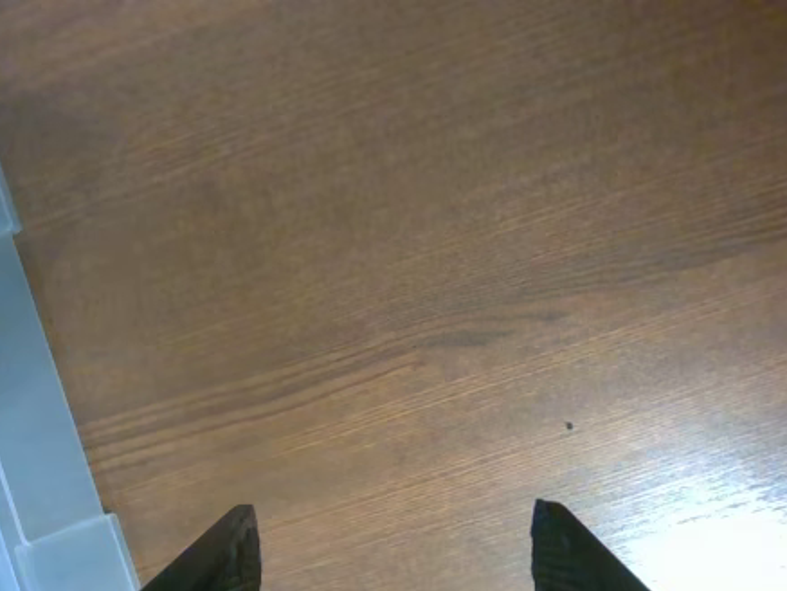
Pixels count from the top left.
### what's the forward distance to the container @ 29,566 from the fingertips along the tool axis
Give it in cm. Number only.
13.7

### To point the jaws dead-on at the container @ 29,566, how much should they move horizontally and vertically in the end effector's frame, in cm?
left by 17.5 / down by 15.7

